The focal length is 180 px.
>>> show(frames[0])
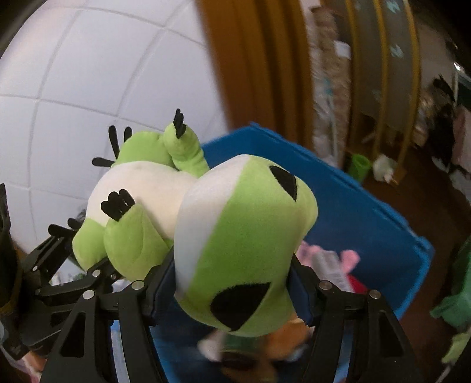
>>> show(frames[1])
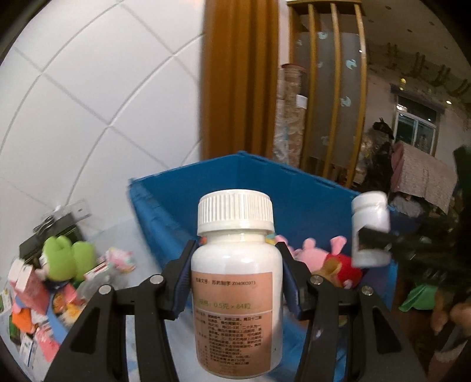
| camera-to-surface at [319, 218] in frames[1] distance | 47.3 cm |
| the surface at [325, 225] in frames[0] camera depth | 38.5 cm |
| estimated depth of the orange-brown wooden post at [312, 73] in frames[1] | 108.3 cm |
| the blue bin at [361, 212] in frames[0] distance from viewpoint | 26.8 cm |
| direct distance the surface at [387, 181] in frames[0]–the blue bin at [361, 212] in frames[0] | 106.8 cm |
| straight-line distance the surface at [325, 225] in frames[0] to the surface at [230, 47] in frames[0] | 70.4 cm |
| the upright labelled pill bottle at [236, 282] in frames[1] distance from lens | 7.7 cm |
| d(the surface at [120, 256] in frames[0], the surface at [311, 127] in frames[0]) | 106.7 cm |
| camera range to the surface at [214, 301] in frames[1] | 7.7 cm |
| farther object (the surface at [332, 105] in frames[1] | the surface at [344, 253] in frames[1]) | the surface at [332, 105] in frames[1] |
